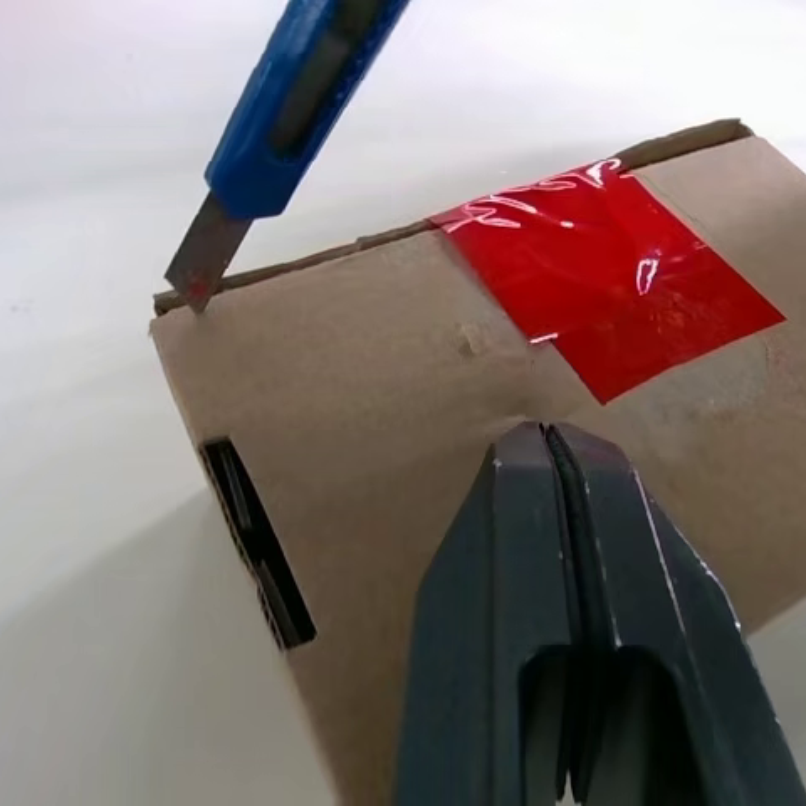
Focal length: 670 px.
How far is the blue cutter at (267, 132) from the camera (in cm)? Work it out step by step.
Actual size ≈ 1.2 cm
Opposite edges: (233, 112), (312, 160)
Apparent size = √((312 - 233)² + (160 - 112)²) = 92 px
Depth = focal length × actual size / apparent size = 670 × 1.2 / 92 = 8.7 cm
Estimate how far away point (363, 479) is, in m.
0.097
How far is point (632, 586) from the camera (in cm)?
6.1
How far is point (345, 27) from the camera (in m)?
0.077
